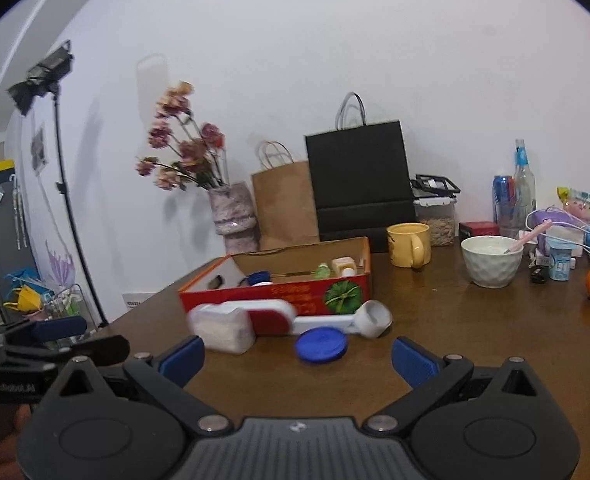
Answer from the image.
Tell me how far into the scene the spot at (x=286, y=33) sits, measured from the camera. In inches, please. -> Around 29.4 inches.
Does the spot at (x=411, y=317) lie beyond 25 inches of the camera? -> no
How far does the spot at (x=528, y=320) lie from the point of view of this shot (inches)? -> The spot at (x=528, y=320) sits about 11.5 inches away.
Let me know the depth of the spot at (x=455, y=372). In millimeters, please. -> Somewhere near 71 millimeters.
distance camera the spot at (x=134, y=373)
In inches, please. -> Looks like 2.7 inches.
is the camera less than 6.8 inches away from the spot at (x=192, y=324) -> no
